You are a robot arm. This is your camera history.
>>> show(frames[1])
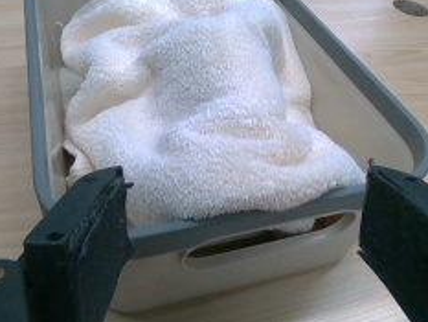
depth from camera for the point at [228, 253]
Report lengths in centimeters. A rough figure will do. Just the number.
19

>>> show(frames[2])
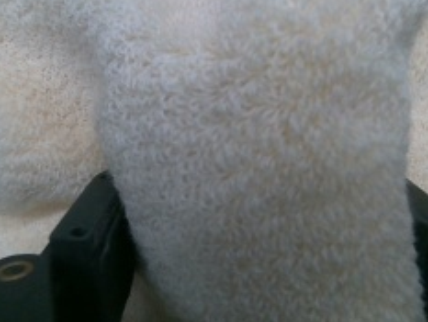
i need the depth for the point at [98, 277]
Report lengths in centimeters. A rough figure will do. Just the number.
7

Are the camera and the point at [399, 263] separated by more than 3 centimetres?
Yes

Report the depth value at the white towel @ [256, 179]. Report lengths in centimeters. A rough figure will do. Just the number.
7

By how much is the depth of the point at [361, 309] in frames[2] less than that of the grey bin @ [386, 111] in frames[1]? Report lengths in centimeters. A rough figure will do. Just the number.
16

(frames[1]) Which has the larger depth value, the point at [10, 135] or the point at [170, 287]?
point at [10, 135]

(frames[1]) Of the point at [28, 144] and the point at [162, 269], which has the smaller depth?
point at [162, 269]

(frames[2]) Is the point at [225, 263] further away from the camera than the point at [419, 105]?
No

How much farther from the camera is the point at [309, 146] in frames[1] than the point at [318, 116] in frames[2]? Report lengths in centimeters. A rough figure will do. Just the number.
11

